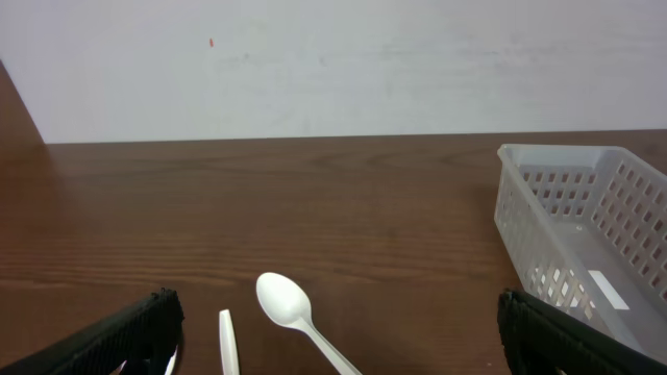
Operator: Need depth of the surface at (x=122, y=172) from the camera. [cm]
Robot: It's 51.8 centimetres away.
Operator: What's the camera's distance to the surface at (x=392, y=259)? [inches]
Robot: Roughly 13.6 inches from the viewpoint.
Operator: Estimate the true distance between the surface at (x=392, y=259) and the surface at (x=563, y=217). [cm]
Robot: Somewhere around 20.6 centimetres.
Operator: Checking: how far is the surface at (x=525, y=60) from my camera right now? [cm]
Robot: Its depth is about 53.7 centimetres.
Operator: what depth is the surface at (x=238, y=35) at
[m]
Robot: 0.515 metres from the camera.
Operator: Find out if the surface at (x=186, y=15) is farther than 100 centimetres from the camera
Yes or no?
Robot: No
